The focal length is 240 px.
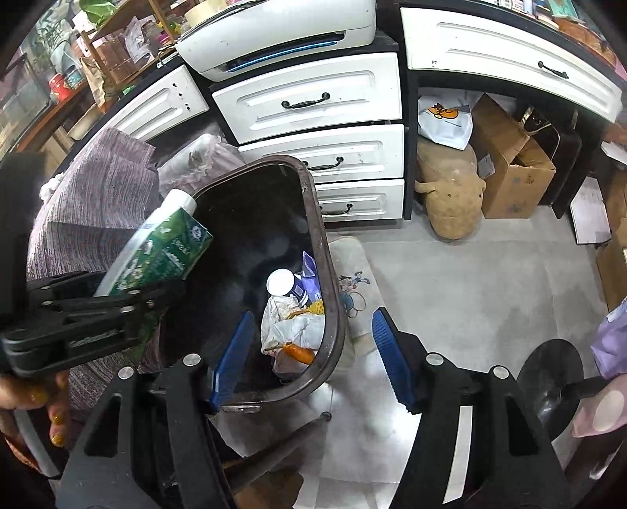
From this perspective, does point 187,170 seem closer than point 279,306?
No

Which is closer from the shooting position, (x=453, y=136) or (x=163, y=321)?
(x=163, y=321)

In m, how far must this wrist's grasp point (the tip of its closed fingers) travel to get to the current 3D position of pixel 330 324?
0.054

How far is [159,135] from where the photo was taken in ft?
1.837

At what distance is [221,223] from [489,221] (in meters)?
0.897

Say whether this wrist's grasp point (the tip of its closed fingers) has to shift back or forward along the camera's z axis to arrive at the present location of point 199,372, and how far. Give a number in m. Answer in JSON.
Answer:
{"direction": "back", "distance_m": 0.060}

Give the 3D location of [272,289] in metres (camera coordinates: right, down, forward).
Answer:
(-0.088, 0.075, 0.486)

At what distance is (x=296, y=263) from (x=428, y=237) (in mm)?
520

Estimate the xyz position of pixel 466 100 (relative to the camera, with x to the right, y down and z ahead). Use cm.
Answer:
(55.1, -56.0, 61.6)

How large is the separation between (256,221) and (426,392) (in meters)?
0.382

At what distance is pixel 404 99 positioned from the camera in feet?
1.415

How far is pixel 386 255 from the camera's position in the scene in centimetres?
78.4

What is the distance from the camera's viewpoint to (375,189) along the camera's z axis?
0.659 meters

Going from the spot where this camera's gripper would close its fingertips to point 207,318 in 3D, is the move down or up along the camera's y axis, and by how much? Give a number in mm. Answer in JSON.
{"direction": "down", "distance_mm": 60}

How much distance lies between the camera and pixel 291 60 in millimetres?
381

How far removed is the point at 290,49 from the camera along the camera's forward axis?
1.131 feet

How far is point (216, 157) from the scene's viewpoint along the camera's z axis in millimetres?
586

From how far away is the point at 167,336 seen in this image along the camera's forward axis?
8.91 inches

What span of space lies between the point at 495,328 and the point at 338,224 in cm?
66.5

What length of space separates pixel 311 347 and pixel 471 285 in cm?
56.7

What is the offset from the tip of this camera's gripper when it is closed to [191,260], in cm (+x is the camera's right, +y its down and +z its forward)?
(-9.4, -3.1, 3.6)

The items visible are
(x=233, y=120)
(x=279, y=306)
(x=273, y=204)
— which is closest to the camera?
(x=273, y=204)

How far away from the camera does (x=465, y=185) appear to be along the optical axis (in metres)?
0.590

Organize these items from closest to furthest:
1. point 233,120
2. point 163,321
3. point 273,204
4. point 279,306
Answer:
point 163,321 < point 273,204 < point 279,306 < point 233,120

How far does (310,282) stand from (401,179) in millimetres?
389

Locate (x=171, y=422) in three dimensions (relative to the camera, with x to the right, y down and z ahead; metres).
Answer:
(-0.039, 0.046, 0.045)

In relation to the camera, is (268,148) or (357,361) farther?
(357,361)
